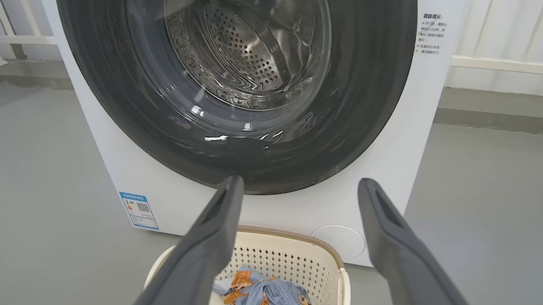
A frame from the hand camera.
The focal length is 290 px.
need distance the spot at [510, 114] to the spot at [467, 87]
A) 51 cm
B) 107 cm
C) 24 cm
D) 227 cm
=> C
Say how far the spot at [215, 237] is from the spot at [112, 198].
A) 83 cm
B) 43 cm
C) 161 cm
D) 312 cm
=> A
distance camera the spot at [347, 92]
A) 18 cm
B) 35 cm
C) 25 cm
D) 13 cm
=> B
